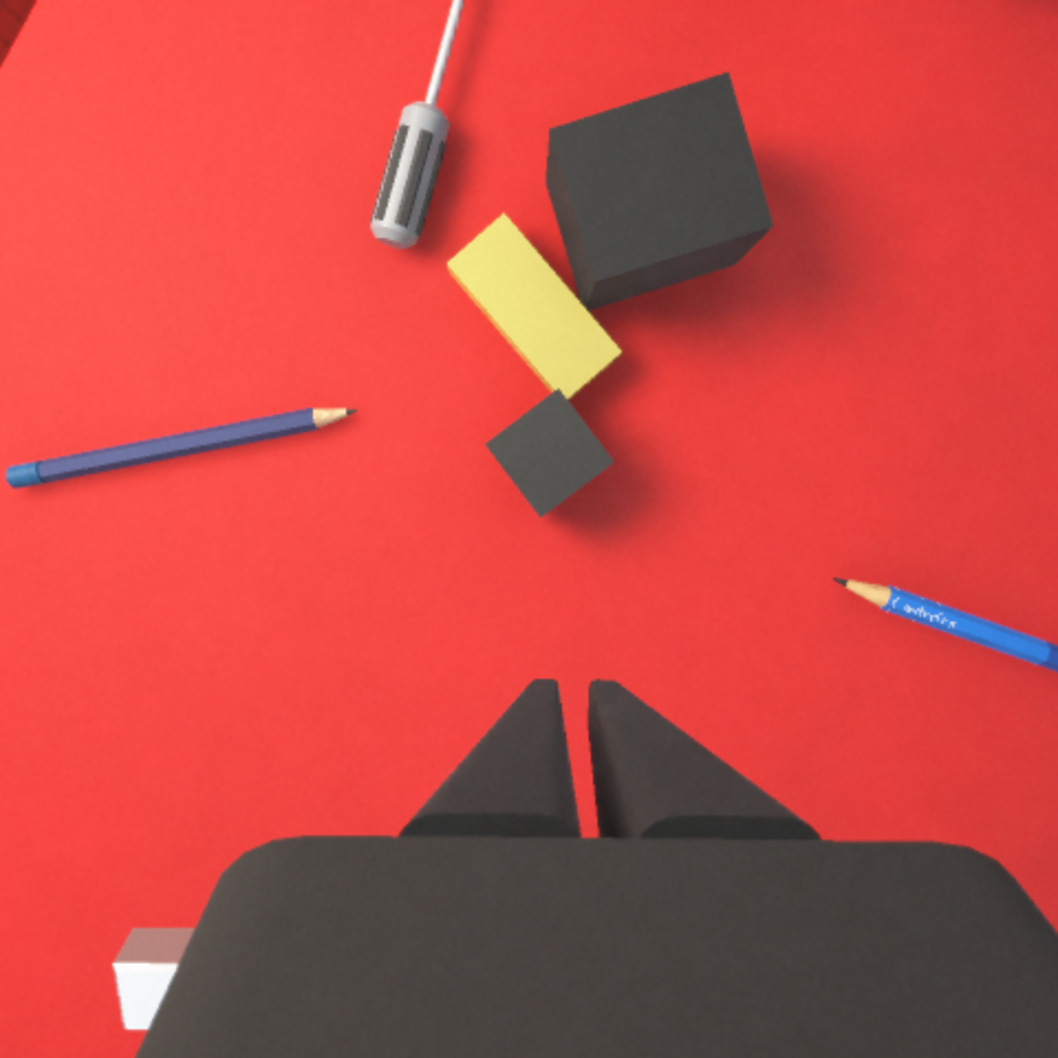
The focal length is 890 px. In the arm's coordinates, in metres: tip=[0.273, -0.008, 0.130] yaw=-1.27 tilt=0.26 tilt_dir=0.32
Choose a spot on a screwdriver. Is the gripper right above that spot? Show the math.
Screwdriver: pixel (415, 157)
Where the gripper would land: (545, 587)
Offset right in the image: about -0.045 m
Offset up in the image: about 0.146 m
Image right, in the arm's axes = (cos(yaw), sin(yaw)) = (cos(-1.27), sin(-1.27)) = (0.296, -0.955)
Image up, in the arm's axes = (-sin(yaw), cos(yaw)) = (0.955, 0.296)
Move = offset right * image right + offset up * image up = -0.045 * (0.296, -0.955) + 0.146 * (0.955, 0.296) = (0.126, 0.086) m
New position = tip + move = (0.273, -0.008) + (0.126, 0.086) = (0.399, 0.078) m
Length of the move = sqrt(0.126^2 + 0.086^2) = 0.153 m
Lined up (within 0.02 m)? 0.153 >= 0.02, so no
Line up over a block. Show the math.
Block: pixel (549, 452)
Where the gripper would land: (545, 587)
Offset right in the image: about 0.001 m
Offset up in the image: about 0.047 m
Image right, in the arm's axes = (cos(yaw), sin(yaw)) = (cos(-1.27), sin(-1.27)) = (0.296, -0.955)
Image up, in the arm's axes = (-sin(yaw), cos(yaw)) = (0.955, 0.296)
Move = offset right * image right + offset up * image up = 0.001 * (0.296, -0.955) + 0.047 * (0.955, 0.296) = (0.045, 0.013) m
New position = tip + move = (0.273, -0.008) + (0.045, 0.013) = (0.318, 0.005) m
Length of the move = sqrt(0.045^2 + 0.013^2) = 0.047 m
Lined up before the move (within 0.02 m)? 0.047 >= 0.02, so no
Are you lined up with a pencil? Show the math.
Pencil: pixel (170, 446)
Where the gripper would land: (545, 587)
Offset right in the image: about -0.132 m
Offset up in the image: about 0.049 m
Image right, in the arm's axes = (cos(yaw), sin(yaw)) = (cos(-1.27), sin(-1.27)) = (0.296, -0.955)
Image up, in the arm's axes = (-sin(yaw), cos(yaw)) = (0.955, 0.296)
Move = offset right * image right + offset up * image up = -0.132 * (0.296, -0.955) + 0.049 * (0.955, 0.296) = (0.008, 0.141) m
New position = tip + move = (0.273, -0.008) + (0.008, 0.141) = (0.281, 0.133) m
Length of the move = sqrt(0.008^2 + 0.141^2) = 0.141 m
Lined up (within 0.02 m)? 0.141 >= 0.02, so no
